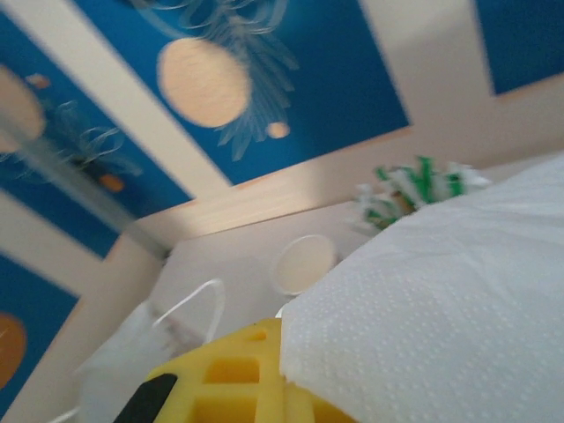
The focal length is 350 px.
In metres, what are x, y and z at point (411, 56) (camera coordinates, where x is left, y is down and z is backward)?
(-0.196, -0.232, -0.516)

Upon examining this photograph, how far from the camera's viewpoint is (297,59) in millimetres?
557

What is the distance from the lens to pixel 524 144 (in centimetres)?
57.7

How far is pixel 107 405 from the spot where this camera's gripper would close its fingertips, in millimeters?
396

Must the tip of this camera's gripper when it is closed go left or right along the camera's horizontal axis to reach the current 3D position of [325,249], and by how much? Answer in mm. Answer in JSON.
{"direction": "right", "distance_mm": 54}

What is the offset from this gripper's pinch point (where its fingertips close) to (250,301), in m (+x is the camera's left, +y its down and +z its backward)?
(0.062, 0.151, -0.616)

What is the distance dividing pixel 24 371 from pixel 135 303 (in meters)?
0.296

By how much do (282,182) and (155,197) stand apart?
0.364 m

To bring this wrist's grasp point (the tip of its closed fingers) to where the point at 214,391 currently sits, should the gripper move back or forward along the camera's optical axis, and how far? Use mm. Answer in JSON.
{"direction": "back", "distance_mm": 35}

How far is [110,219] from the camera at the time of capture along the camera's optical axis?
3.196ft

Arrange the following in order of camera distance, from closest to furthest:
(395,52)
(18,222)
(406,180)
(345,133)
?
(406,180) < (395,52) < (345,133) < (18,222)

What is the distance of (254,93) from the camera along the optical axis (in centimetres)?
62.1

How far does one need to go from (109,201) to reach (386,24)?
2.692ft

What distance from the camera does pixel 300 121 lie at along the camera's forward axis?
642mm

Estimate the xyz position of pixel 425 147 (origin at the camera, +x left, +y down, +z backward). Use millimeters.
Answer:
(-263, -116, -625)

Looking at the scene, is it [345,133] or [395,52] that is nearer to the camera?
[395,52]

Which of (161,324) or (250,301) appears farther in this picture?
(250,301)

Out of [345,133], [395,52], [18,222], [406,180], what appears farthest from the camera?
[18,222]

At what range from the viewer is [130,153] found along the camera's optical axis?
80.8 cm

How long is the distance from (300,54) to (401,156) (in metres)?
0.264

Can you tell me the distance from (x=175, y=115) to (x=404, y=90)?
434 mm

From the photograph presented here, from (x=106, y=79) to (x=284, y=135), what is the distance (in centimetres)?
36.2

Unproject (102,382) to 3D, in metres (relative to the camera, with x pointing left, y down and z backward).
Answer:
(0.201, 0.194, -0.388)

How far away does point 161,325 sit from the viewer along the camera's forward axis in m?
0.385

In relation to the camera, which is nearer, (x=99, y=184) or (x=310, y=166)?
(x=310, y=166)

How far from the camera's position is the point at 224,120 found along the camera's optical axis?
2.225 feet

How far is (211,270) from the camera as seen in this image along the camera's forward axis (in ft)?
2.815
